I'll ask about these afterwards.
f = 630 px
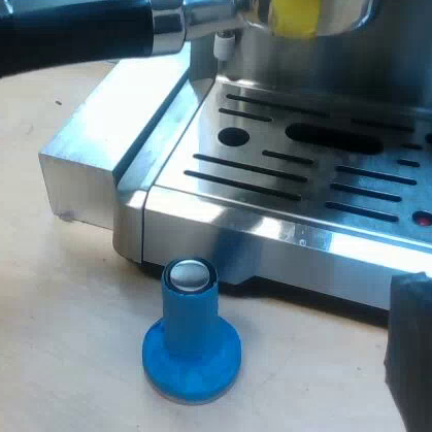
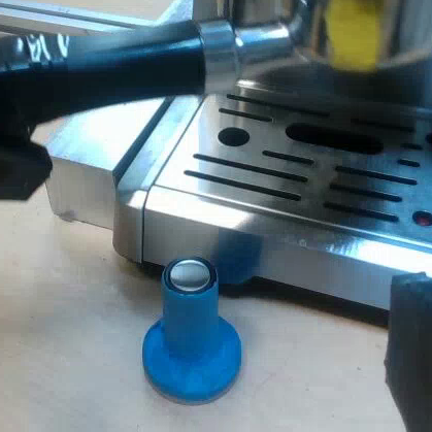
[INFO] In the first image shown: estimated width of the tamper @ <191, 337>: 2 in.
